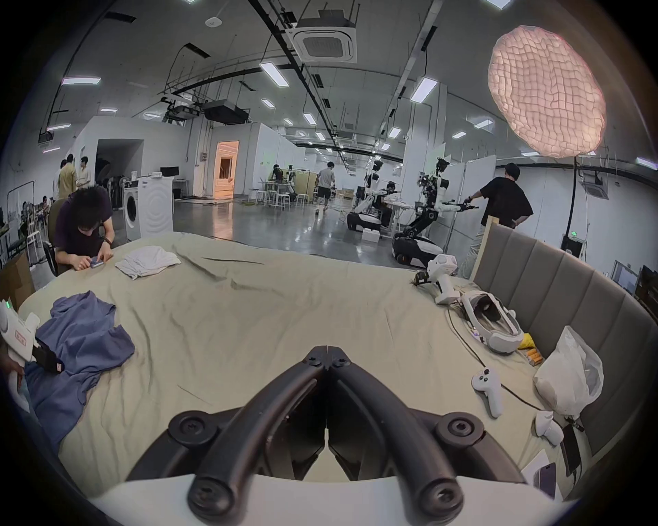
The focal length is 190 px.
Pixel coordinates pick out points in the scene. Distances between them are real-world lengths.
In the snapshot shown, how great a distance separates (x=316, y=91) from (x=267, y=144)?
8.456 ft

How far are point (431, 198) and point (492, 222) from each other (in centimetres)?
166.5

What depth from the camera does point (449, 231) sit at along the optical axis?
305.3cm

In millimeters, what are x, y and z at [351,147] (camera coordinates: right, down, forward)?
(840, -4324, 6407)

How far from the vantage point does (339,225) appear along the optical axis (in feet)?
13.955

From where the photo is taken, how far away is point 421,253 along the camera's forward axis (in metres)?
2.324

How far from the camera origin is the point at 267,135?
19.035 ft

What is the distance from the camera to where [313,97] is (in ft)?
14.558

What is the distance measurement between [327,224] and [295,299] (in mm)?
3709

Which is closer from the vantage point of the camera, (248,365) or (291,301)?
(248,365)

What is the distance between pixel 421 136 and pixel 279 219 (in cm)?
480.4

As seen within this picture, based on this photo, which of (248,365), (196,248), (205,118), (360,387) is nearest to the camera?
(360,387)

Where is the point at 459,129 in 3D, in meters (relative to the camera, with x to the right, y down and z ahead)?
(4.528, -4.652, 4.689)

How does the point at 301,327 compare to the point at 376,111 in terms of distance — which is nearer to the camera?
the point at 301,327

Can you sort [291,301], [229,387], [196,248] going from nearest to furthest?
[229,387]
[291,301]
[196,248]

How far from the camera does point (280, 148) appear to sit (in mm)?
6233

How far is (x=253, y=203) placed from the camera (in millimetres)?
5541

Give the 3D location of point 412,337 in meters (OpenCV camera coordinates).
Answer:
(0.224, 0.200, 0.467)

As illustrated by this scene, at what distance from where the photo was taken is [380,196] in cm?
405.3

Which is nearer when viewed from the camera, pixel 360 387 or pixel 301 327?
pixel 360 387

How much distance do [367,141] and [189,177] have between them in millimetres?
6771

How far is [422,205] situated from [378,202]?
5.865 feet

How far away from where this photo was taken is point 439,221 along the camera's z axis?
349.4 centimetres
